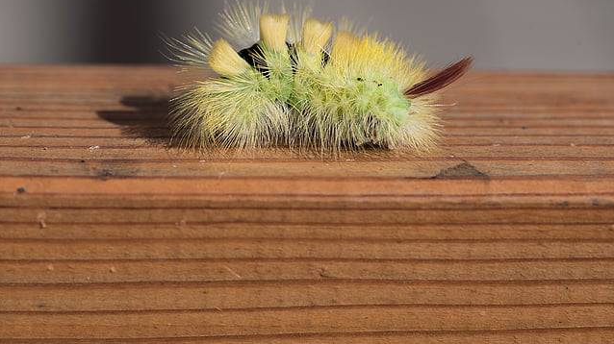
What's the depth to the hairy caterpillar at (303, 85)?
About 140 mm
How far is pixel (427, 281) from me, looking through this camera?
About 113 mm
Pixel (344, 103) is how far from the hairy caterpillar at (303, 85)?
About 6 mm
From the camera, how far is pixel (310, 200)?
About 110 mm
